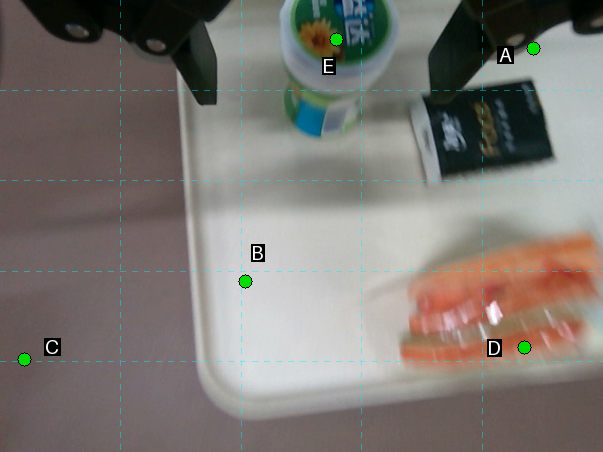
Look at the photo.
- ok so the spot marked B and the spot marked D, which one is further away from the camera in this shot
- the spot marked B
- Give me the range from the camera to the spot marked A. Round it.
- 25 cm
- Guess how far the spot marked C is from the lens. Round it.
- 22 cm
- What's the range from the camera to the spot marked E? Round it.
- 16 cm
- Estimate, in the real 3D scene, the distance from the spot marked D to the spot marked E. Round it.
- 15 cm
